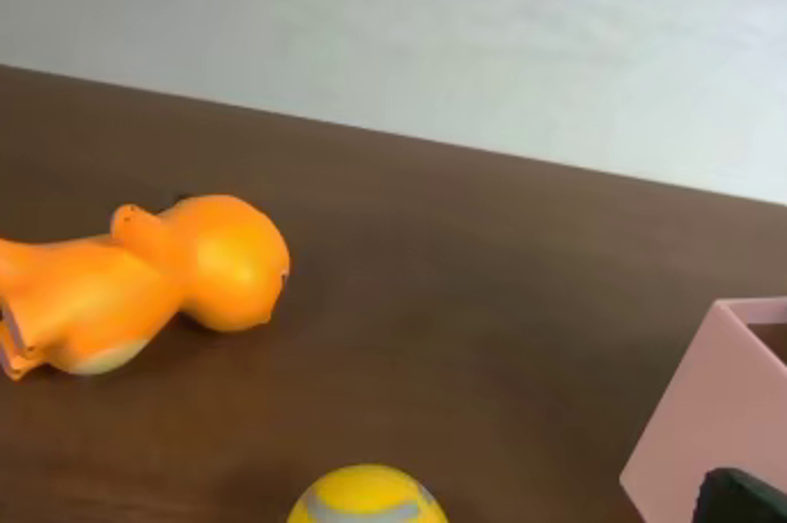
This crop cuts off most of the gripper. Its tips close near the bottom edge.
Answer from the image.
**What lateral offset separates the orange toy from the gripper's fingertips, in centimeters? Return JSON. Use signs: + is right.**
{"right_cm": -10.4}

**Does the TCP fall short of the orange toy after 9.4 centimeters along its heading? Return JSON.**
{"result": true}

